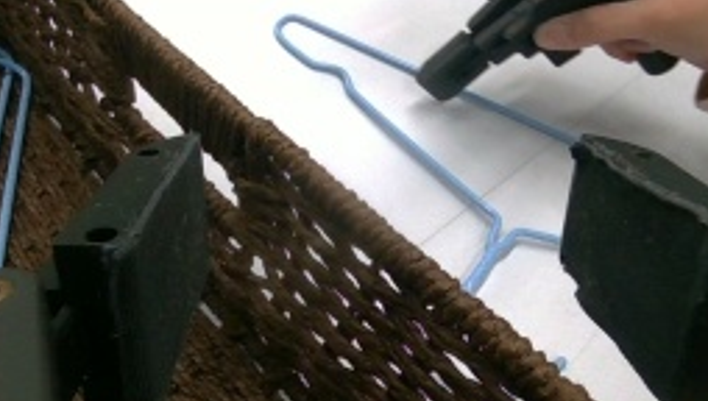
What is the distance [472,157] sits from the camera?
36.4 centimetres

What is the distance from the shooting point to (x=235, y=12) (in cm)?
42.7

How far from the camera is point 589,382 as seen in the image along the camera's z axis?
0.896 ft

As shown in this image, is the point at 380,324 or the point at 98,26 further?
the point at 98,26

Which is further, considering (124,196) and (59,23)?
(59,23)

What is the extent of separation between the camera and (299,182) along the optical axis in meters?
0.178

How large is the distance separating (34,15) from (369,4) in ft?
0.807

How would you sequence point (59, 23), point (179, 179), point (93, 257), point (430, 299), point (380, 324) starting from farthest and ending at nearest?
point (59, 23) > point (380, 324) > point (430, 299) > point (179, 179) > point (93, 257)

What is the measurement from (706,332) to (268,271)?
152 mm

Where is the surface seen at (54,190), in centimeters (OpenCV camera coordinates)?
(-14.6, -0.5, 29.3)

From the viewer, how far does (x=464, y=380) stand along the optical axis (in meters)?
0.158

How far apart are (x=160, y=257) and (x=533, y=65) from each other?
15.70 inches

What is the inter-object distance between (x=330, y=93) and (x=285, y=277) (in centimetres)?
20.1

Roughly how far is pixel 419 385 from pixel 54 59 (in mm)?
230

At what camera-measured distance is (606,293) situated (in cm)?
10.3

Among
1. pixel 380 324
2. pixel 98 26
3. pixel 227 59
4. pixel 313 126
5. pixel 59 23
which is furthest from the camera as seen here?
pixel 227 59

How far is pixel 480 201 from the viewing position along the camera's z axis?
0.337m

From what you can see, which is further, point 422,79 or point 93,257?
point 422,79

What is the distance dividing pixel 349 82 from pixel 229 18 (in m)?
0.102

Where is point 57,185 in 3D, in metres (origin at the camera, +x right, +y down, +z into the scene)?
(-0.146, -0.007, 0.295)

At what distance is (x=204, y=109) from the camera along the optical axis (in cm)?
20.0

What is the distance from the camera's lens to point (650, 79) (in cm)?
45.0

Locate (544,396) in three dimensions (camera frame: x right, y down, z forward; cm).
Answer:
(4.3, 4.5, 13.6)
